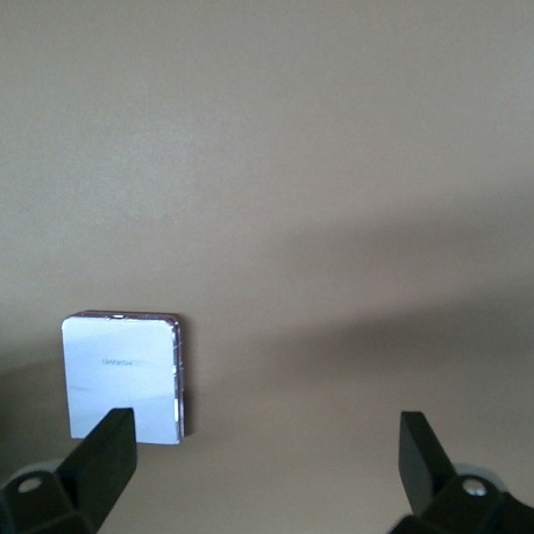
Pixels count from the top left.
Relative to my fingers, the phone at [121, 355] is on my left.
